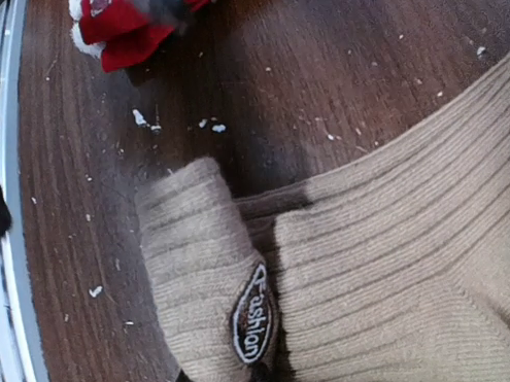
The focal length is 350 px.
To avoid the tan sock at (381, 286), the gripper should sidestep left.
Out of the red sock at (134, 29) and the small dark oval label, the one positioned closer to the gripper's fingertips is the small dark oval label.
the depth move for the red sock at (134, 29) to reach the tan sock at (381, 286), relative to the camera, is closer
